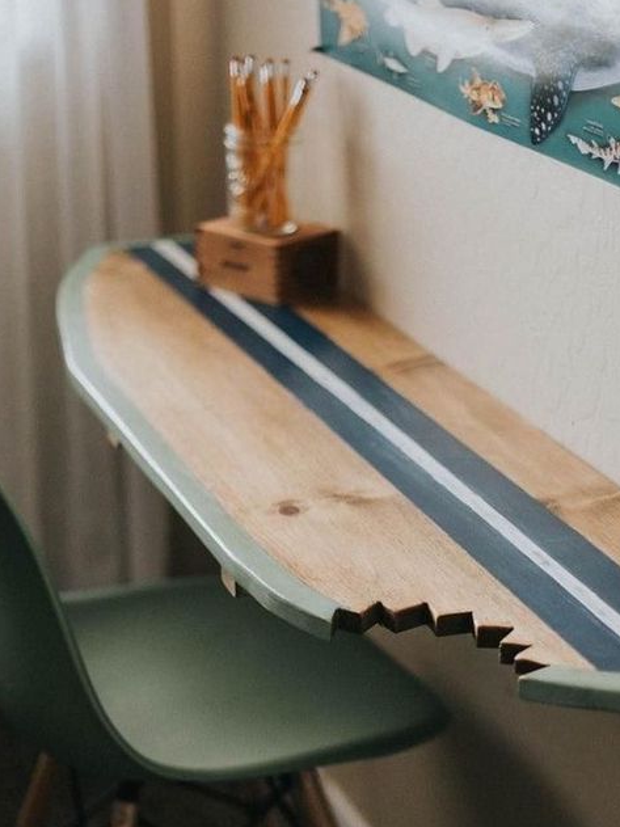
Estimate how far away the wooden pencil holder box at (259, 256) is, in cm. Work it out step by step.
Opposite edges: (195, 257), (339, 268)
Real size ≈ 19.7 cm
Apparent size = sqrt((339 - 195)^2 + (268 - 257)^2) = 144 px
Focal length ≈ 1740 px
Distance = focal length * real size / apparent size = 1740 * 19.7 / 144 = 238.0 cm
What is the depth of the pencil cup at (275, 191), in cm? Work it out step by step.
Opposite edges: (240, 130), (247, 230)
Real size ≈ 13.7 cm
Apparent size = sqrt((247 - 240)^2 + (230 - 130)^2) = 100 px
Distance = focal length * real size / apparent size = 1740 * 13.7 / 100 = 238.4 cm
